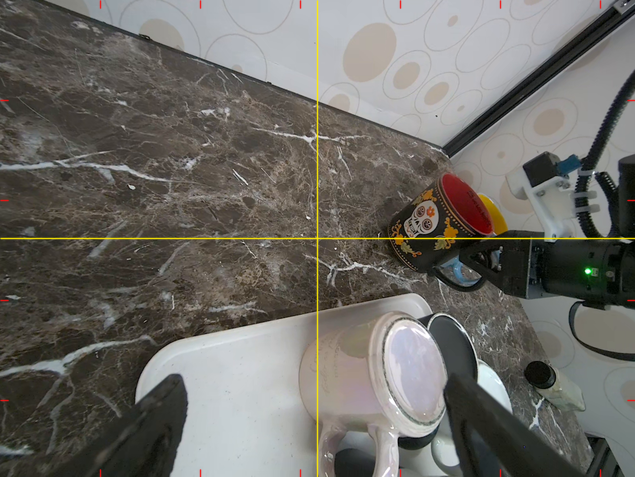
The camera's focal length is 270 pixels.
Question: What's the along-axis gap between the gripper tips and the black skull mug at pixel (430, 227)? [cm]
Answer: around 27.6 centimeters

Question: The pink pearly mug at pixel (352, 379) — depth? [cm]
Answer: around 20.4 centimeters

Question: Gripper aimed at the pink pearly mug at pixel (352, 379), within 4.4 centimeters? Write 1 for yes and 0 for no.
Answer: 0

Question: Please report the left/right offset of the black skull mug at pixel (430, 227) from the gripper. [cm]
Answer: right by 16.2 centimeters

